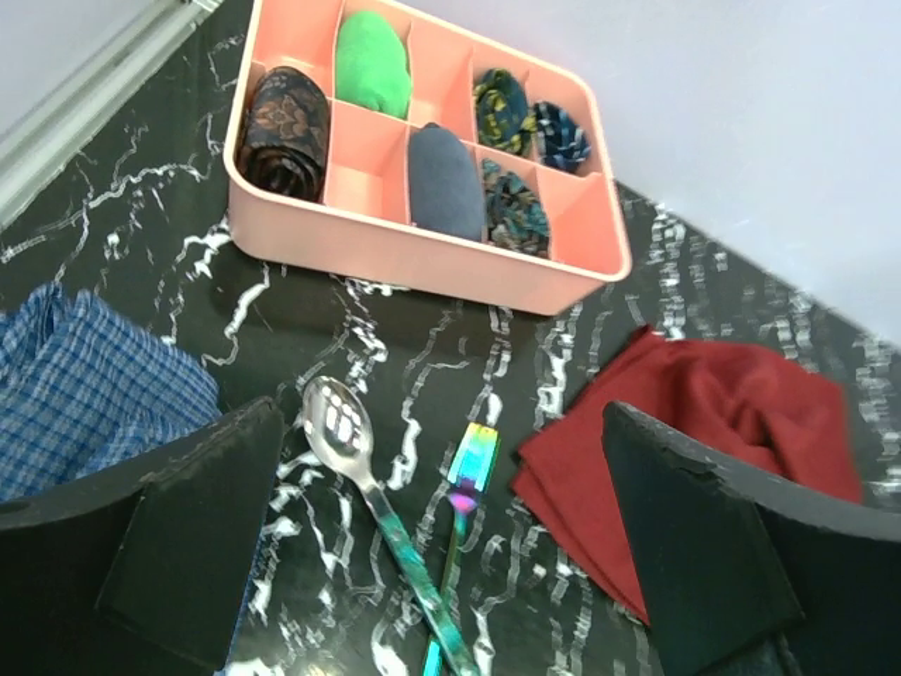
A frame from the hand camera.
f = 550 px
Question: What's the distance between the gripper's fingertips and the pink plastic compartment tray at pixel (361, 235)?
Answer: 24.1 cm

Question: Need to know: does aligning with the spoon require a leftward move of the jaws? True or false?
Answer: true

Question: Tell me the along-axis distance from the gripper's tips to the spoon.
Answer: 10.4 cm

